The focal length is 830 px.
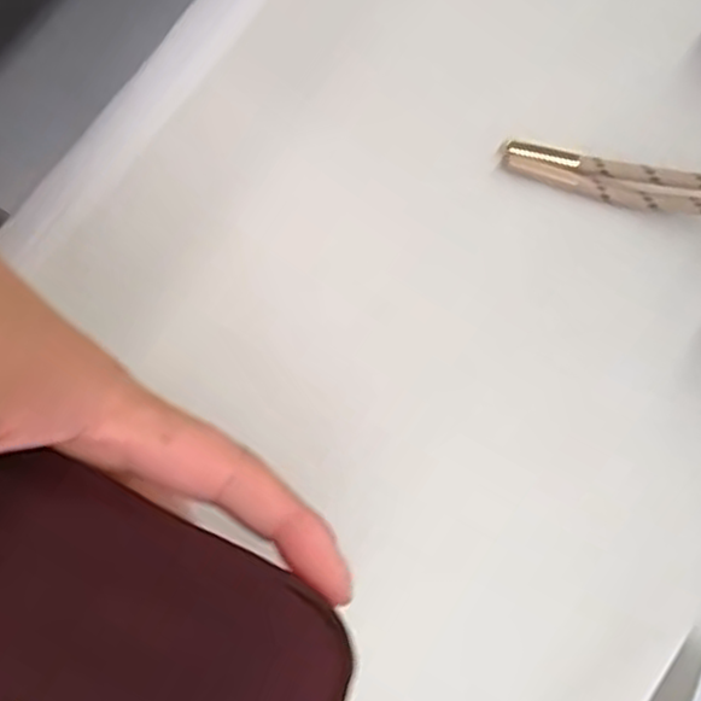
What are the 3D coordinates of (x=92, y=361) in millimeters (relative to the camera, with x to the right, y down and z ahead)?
(-63, 3, 200)

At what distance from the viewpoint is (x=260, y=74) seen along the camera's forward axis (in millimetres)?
299

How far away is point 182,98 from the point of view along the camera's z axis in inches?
11.96

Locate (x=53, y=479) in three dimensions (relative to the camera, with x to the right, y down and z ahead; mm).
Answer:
(-72, 31, 194)

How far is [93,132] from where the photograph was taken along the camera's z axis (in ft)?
1.030

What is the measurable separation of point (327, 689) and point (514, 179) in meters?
0.186

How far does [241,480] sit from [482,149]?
0.525 feet

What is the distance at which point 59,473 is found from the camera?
195 millimetres

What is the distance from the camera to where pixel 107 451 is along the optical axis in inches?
7.68

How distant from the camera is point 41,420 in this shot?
0.189 meters

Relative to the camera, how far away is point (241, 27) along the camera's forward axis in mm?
297

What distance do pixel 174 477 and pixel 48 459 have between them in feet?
0.101

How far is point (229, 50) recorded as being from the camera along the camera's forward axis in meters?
0.299

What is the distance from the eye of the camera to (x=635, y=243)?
0.965 ft

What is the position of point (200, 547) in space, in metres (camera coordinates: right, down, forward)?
(-0.037, 0.048, 0.197)

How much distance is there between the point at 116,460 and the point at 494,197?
0.167 metres
